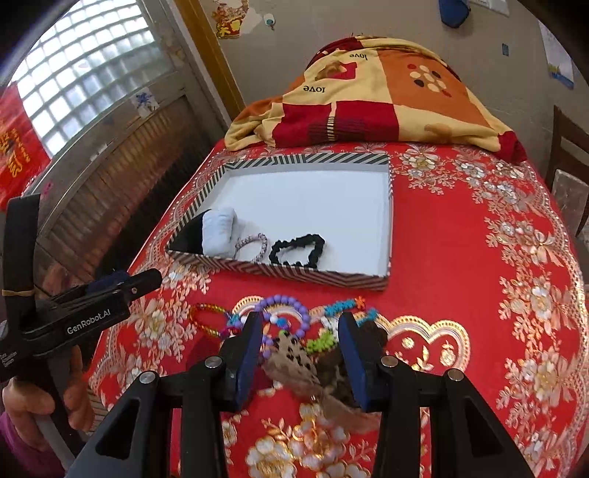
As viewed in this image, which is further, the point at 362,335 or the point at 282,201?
the point at 282,201

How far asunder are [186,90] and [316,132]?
1.688 feet

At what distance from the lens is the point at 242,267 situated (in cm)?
28.1

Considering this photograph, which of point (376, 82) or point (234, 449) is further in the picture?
point (376, 82)

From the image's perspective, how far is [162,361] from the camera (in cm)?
25.4

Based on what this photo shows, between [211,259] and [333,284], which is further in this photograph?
[211,259]

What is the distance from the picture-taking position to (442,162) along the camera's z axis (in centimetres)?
33.1

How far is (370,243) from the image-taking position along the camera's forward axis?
10.85 inches

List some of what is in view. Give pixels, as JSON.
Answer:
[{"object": "purple beaded bracelet", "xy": [290, 311]}]

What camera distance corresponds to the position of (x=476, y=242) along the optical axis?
0.767ft

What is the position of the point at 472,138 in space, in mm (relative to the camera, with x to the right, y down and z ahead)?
(376, -261, 322)

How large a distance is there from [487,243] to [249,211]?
372mm

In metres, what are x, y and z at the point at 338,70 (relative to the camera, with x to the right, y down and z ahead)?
(0.117, -0.537, 0.462)

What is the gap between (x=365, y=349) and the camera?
0.285 feet

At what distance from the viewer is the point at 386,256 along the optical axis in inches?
9.94

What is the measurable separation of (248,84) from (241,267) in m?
0.81

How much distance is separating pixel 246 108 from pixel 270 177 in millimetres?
264

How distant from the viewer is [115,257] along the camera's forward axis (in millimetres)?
438
